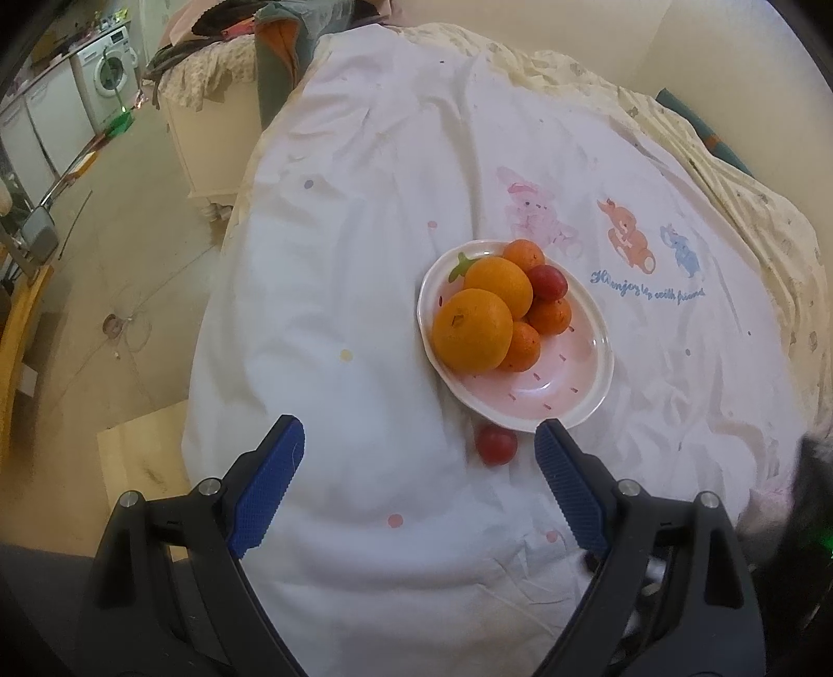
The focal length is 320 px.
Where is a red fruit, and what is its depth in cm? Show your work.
Position in the image: (547, 280)
Edges: (542, 264), (555, 300)
Apparent size = √((555 - 542)² + (300 - 264)²) = 38 px
Actual size ≈ 3.4 cm
Depth = focal length × actual size / apparent size = 320 × 3.4 / 38 = 28.6 cm
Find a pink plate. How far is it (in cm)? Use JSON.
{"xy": [568, 384], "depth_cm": 27.7}
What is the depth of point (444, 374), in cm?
23.3
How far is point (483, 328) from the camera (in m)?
0.219
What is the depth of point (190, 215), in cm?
85.0
